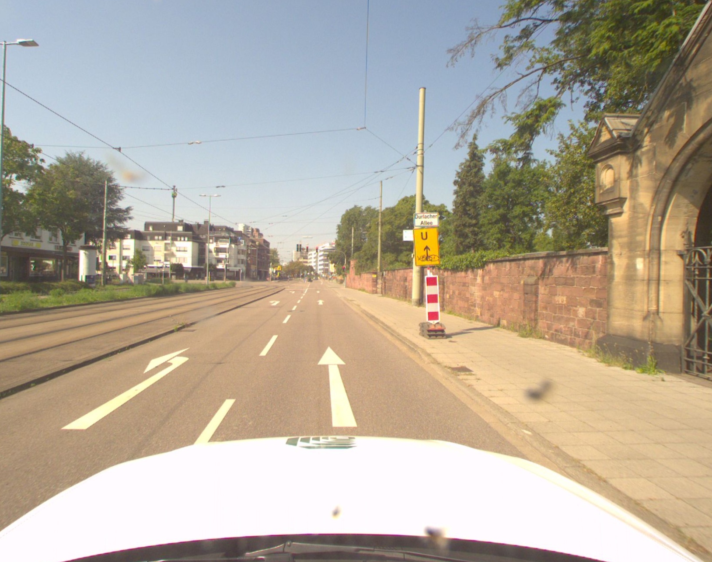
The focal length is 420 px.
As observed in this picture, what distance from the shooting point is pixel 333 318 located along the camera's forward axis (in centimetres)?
1562

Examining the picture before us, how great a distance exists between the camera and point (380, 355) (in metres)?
8.20

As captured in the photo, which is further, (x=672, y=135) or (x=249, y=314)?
(x=249, y=314)

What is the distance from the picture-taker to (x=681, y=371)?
678cm

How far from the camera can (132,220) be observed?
6213 centimetres

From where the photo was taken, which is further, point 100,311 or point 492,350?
point 100,311

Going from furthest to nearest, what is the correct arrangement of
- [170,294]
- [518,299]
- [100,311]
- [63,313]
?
[170,294], [100,311], [63,313], [518,299]

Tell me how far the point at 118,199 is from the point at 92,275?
84.6 feet

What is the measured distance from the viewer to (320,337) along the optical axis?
35.1 feet

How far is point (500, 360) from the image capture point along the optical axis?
754 centimetres

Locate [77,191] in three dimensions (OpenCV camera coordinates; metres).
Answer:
(-25.10, -7.92, 35.73)

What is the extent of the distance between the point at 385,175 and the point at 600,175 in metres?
4.33

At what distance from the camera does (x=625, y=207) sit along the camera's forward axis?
7.45 metres

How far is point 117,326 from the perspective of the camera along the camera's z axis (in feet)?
39.8

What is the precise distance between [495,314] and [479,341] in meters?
3.54

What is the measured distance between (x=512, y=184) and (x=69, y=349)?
50002 millimetres

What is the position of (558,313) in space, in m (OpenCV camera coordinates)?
(4.26, 0.67, 9.53)

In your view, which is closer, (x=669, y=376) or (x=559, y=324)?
(x=669, y=376)

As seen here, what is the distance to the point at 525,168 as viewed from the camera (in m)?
8.46

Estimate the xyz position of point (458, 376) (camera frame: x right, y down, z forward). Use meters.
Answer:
(1.44, 1.36, 6.34)

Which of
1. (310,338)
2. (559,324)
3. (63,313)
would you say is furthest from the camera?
(63,313)

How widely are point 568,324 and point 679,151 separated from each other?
381 cm

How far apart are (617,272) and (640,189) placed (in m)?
1.38
